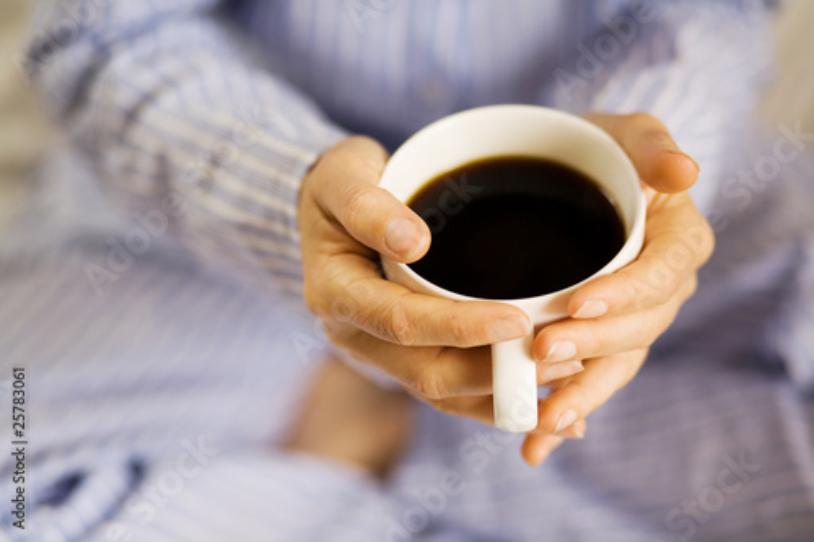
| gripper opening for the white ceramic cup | 84 mm |
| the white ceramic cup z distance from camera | 320 mm |
